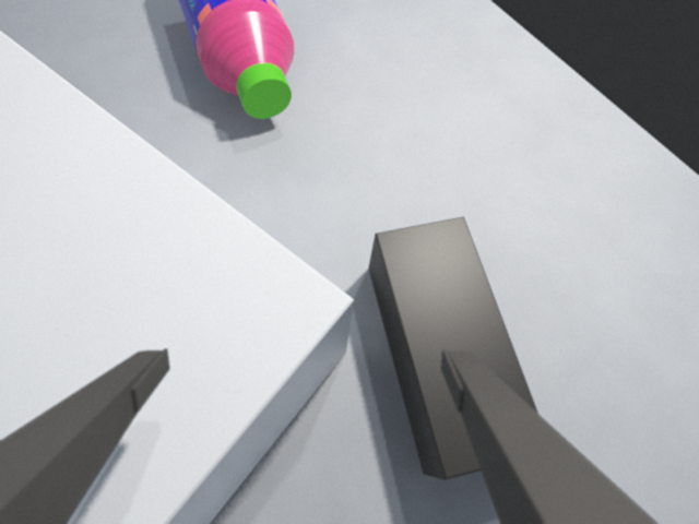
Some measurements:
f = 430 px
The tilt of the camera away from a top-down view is 24°.
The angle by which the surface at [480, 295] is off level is 0°.
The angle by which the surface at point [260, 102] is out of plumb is 0°.
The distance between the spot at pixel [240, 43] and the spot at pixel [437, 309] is 18.5cm.
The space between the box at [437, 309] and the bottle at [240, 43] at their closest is 11.1cm.
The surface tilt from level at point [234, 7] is 3°.
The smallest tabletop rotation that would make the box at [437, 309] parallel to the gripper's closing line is 77°.
